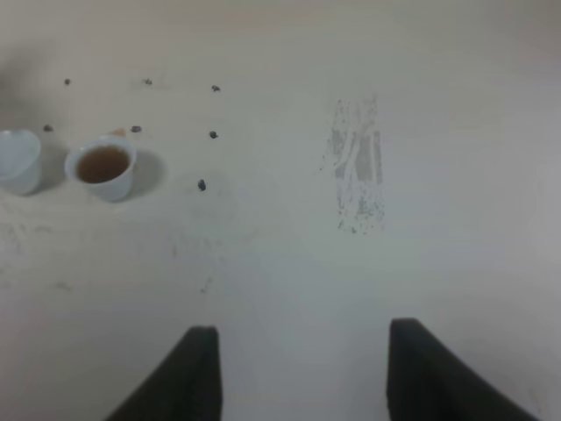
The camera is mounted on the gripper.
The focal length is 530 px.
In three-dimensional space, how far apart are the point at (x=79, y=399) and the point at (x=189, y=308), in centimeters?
about 30.7 centimeters
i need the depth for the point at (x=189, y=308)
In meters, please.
about 0.404 meters
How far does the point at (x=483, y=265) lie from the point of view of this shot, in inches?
about 16.4 inches
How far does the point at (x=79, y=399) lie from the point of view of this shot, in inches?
about 4.0 inches
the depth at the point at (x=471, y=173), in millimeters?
about 477 millimeters
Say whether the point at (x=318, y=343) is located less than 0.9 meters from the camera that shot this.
yes
